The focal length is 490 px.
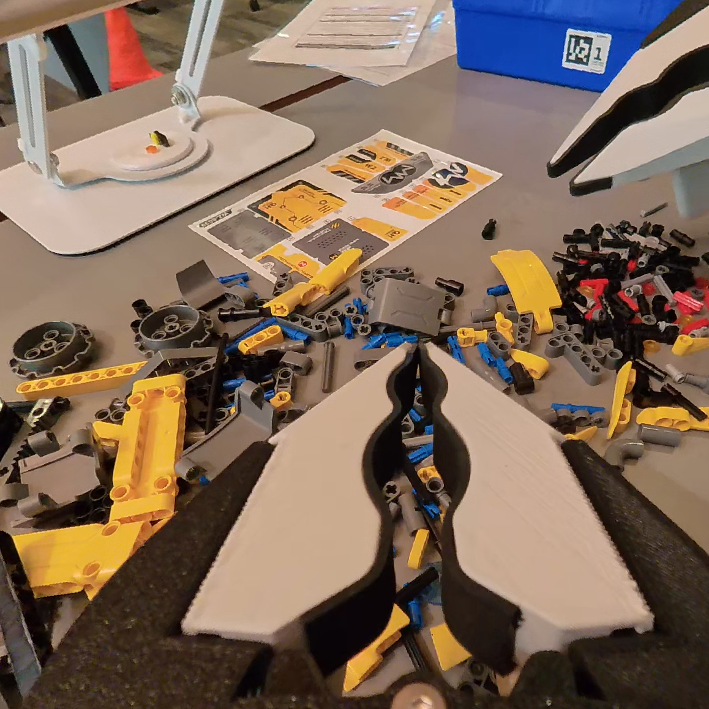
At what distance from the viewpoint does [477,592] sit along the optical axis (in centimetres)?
6.4

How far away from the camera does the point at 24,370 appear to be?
0.28m

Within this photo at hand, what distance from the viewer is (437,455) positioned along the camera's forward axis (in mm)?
108

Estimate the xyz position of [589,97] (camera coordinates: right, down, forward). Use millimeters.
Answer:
(226, -236, 455)

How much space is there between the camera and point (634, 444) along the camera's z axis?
0.19 m

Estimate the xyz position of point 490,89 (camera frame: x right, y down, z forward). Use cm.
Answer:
(14.0, -25.3, 49.1)

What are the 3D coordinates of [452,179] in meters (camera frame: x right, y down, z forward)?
(0.081, -0.129, 0.379)

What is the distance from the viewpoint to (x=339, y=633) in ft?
0.22

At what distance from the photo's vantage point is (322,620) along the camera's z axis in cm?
6.4

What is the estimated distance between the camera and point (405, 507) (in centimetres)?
18.9

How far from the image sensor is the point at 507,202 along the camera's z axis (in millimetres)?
348

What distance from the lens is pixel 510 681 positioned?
0.452 feet
